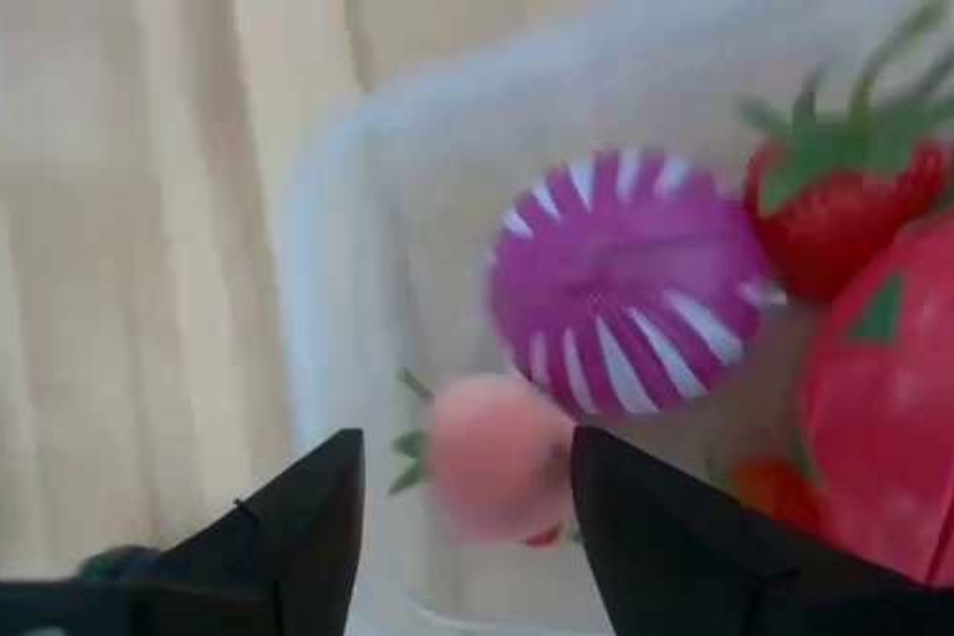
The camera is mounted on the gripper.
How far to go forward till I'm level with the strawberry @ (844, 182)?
0.011 m.
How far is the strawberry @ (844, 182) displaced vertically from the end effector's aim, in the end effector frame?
Up: 0.045 m.
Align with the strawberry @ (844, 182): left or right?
Right.
